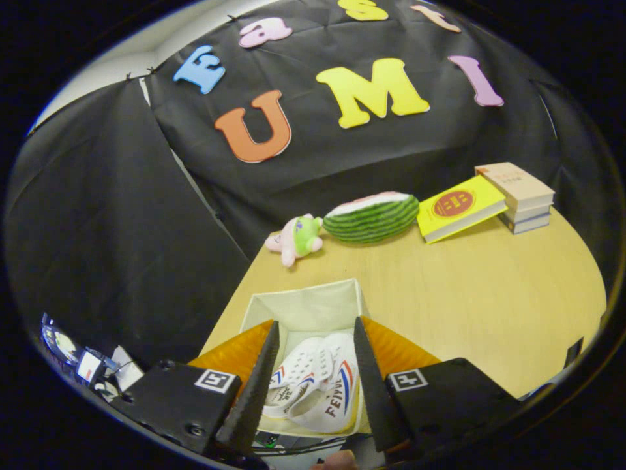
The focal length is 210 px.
Question: Please compare the fabric box at (310, 303) and pixel (210, 256) and say which is nearer to the camera.
Answer: Pretty sure it's the fabric box at (310, 303).

Question: How far away does pixel (385, 199) sit from the point where this was shot?
Answer: About 0.584m from the camera.

Question: What distance is pixel (348, 152) from the camera at?
Answer: That's 0.761m.

Question: What's the depth to pixel (216, 255)?
Answer: Depth: 1.010m.

Question: Let me know the depth of pixel (380, 151).
Answer: It's roughly 0.730m from the lens.

Question: What distance separates pixel (326, 130) from the camera?
Answer: Around 0.732m.

